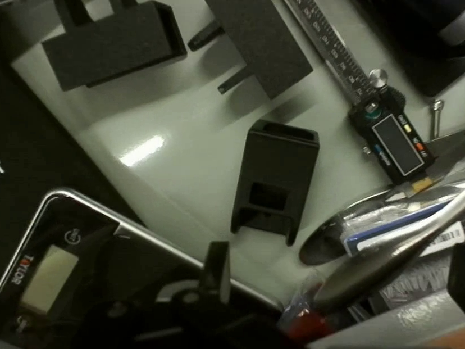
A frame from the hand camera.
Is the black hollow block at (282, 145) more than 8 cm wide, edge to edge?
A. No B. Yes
A. No
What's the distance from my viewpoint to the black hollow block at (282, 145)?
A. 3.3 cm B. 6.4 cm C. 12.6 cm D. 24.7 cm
D. 24.7 cm
